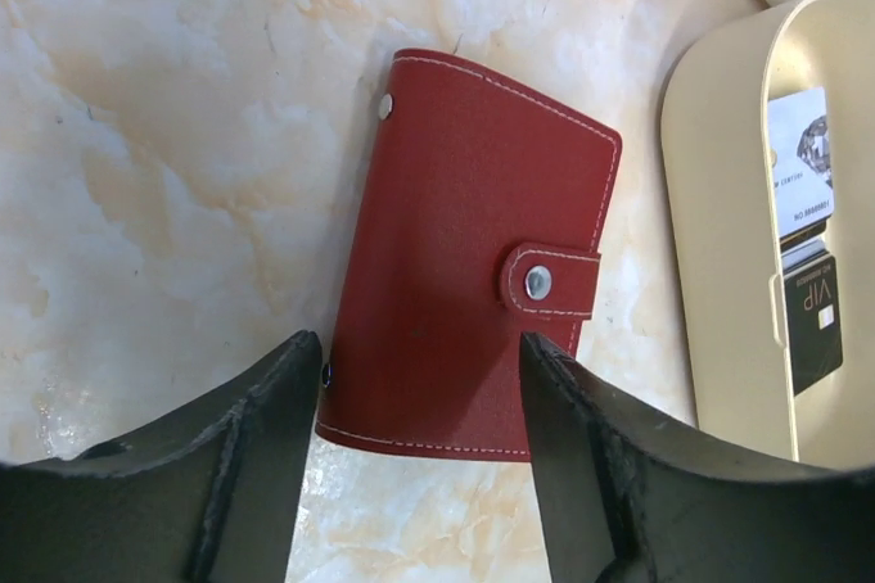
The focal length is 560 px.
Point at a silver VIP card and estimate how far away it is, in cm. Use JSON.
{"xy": [798, 136], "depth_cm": 22.2}
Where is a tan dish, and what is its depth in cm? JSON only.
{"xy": [840, 43], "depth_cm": 21.5}
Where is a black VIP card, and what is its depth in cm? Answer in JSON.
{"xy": [813, 320], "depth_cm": 24.1}
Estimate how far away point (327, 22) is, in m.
0.15
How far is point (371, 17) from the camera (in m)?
0.15
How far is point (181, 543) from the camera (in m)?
0.06
